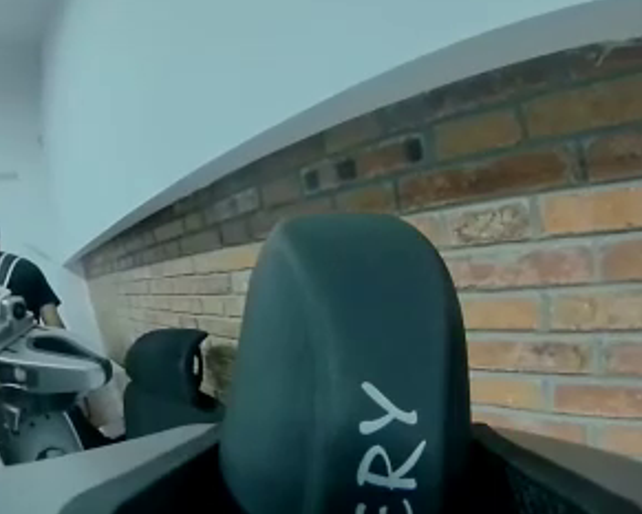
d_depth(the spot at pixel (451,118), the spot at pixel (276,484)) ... 0.324 meters.
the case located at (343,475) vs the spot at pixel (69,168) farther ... The spot at pixel (69,168).
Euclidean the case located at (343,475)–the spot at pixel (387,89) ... 0.374 meters.
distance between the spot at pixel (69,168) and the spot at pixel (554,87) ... 1.845 meters.
